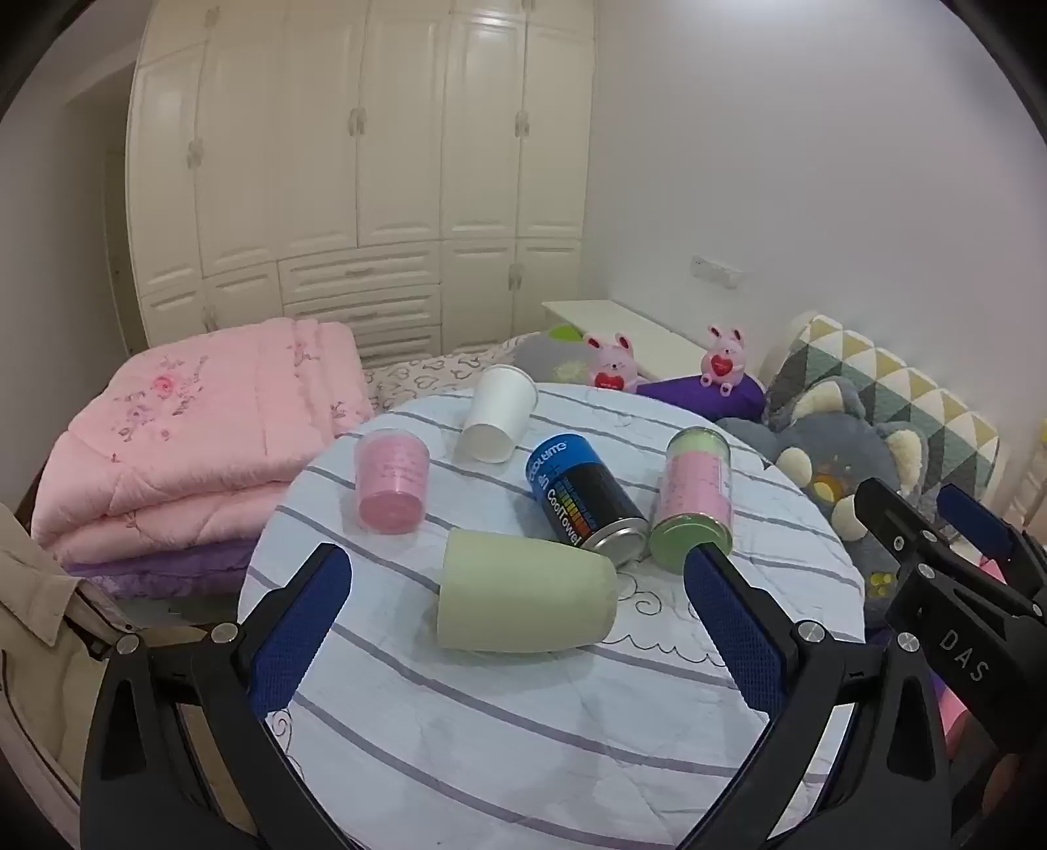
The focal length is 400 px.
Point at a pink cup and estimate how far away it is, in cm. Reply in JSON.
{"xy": [390, 458], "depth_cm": 31.1}
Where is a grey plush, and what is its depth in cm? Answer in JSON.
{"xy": [845, 450], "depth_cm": 62.7}
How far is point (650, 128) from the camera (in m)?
1.315
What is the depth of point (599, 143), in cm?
164.1
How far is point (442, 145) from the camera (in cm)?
150.0
